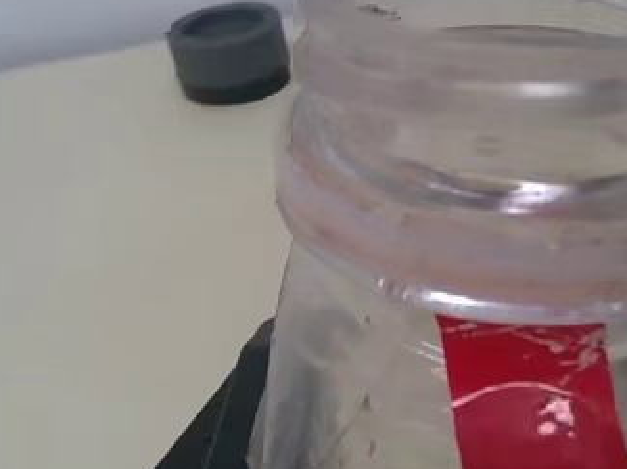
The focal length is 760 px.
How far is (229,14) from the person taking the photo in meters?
0.479

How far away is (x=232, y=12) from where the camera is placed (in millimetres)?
478

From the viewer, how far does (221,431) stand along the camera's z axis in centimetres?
7.2

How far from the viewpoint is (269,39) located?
17.70 inches

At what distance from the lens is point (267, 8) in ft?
1.546

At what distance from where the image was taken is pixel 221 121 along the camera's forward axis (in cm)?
43.5
